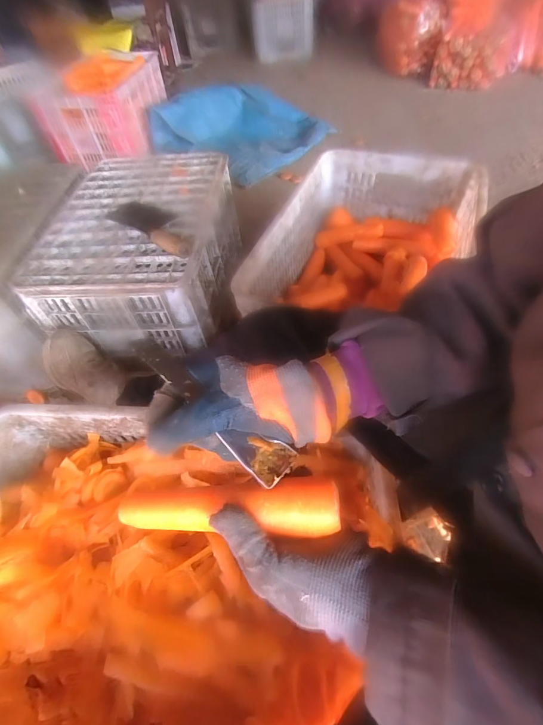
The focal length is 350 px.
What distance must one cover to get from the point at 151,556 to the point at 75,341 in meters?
0.431

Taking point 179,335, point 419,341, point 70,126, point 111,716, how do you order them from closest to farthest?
point 419,341, point 111,716, point 179,335, point 70,126

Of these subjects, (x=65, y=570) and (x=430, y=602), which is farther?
(x=65, y=570)

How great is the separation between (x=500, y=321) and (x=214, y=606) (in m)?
0.374

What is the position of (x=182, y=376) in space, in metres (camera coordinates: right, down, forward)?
(-0.074, 0.012, 0.293)

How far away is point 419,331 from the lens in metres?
0.257

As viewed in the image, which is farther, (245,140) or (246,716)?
(245,140)

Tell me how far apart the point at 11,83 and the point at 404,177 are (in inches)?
72.21

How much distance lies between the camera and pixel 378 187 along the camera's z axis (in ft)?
2.647

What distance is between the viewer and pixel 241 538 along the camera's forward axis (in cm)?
24.4

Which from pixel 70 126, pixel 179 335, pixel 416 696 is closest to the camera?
pixel 416 696

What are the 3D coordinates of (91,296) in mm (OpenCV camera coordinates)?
(-311, -114, 603)

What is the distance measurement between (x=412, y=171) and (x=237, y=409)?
0.757 meters

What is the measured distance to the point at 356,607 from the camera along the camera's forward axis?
0.722 feet

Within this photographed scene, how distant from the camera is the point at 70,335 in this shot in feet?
2.133

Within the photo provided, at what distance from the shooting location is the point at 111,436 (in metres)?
0.500

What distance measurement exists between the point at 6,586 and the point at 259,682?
0.297m

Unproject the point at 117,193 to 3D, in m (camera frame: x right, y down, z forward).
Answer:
(-0.344, -0.379, 0.783)

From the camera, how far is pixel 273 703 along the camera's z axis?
33.5cm

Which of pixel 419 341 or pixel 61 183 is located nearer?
pixel 419 341

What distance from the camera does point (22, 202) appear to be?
76.2 centimetres

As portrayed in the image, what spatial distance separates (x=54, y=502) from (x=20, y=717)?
0.684 ft

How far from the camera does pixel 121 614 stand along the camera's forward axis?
36.9 centimetres
